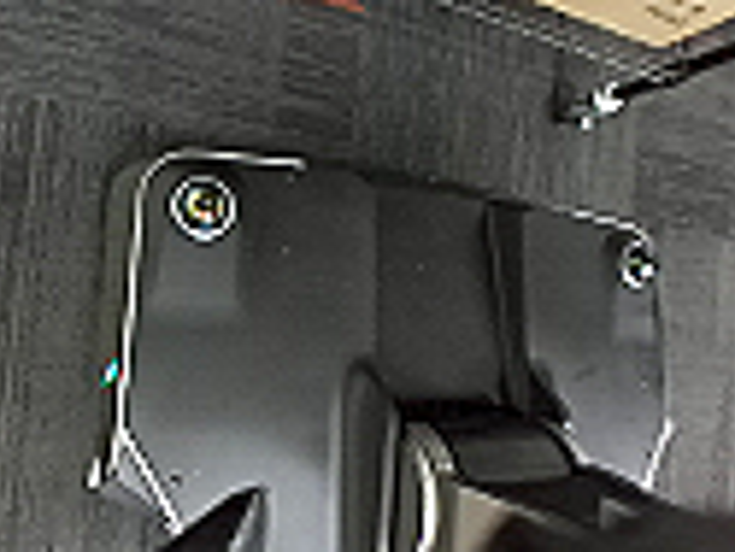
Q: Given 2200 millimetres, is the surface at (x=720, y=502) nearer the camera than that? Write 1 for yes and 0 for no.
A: 1
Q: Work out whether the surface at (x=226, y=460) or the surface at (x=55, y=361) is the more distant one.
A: The surface at (x=55, y=361)
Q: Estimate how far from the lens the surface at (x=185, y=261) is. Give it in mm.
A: 455 millimetres
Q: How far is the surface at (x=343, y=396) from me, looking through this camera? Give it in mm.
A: 501 millimetres
